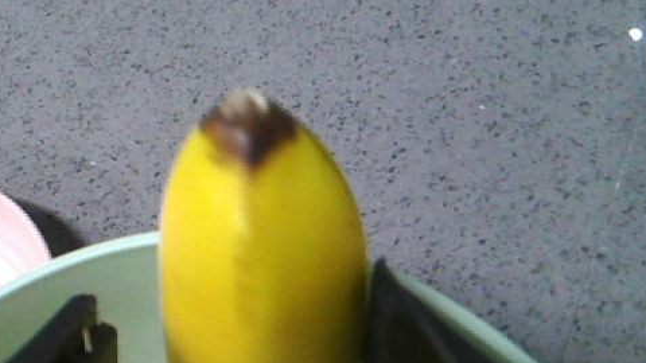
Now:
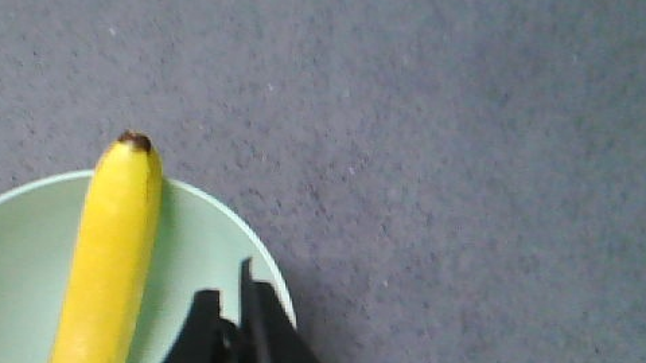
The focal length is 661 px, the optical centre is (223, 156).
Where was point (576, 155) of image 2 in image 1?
out of view
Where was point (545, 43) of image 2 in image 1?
out of view
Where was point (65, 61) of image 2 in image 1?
out of view
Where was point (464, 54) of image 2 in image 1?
out of view
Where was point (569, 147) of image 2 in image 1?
out of view
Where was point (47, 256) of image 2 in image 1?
out of view
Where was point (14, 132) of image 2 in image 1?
[168, 99]
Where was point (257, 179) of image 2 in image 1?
[596, 227]
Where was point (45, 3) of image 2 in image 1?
out of view
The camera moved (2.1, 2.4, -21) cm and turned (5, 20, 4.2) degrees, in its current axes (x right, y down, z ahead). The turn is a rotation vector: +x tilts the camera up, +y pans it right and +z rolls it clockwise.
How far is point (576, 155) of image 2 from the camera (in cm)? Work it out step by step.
Same point in image 1: out of view, so can't triangulate
Depth ≈ 47.1 cm
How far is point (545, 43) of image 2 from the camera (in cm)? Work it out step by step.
Same point in image 1: out of view, so can't triangulate
Depth ≈ 54.1 cm
